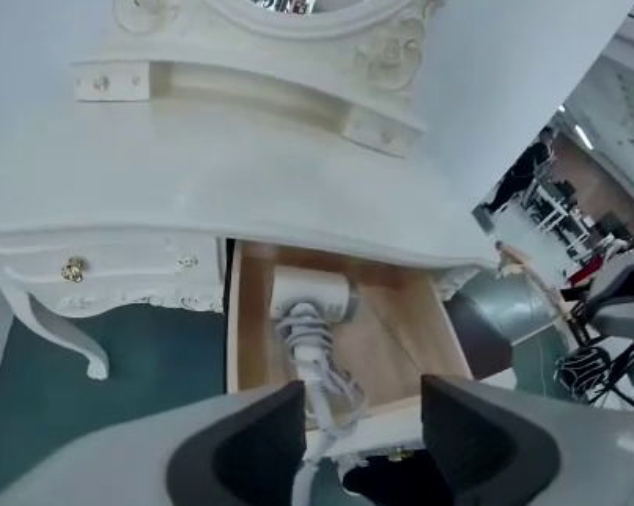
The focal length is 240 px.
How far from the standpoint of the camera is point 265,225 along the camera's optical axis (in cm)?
27.4

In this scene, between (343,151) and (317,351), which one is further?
(343,151)

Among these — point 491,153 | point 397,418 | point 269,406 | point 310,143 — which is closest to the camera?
point 269,406

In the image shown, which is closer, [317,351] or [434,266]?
[317,351]

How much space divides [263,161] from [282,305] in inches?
8.32

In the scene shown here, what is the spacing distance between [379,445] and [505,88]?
917 millimetres

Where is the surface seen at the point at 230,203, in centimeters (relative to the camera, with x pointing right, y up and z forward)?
(-10.2, 5.8, 27.7)

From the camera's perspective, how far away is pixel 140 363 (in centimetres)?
32.4

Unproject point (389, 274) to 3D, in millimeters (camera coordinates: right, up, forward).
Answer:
(140, -41, 444)

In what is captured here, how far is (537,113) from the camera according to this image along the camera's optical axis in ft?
1.833

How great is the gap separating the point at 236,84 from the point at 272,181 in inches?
12.17

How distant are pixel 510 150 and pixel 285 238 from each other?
3.037ft

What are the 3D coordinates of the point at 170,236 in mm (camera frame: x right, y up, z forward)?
(-179, 22, 276)

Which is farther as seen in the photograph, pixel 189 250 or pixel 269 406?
pixel 189 250

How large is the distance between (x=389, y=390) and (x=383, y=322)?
0.382 ft

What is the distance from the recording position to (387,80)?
18.71 inches

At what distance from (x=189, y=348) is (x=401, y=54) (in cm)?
72.7

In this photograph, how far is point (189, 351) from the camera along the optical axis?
364 millimetres

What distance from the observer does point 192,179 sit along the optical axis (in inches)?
11.10

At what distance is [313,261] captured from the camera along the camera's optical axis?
15.30 inches

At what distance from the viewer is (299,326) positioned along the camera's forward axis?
0.265m

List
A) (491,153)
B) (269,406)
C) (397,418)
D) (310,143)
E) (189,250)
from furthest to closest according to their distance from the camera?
(491,153)
(310,143)
(189,250)
(397,418)
(269,406)

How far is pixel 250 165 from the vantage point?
331 millimetres
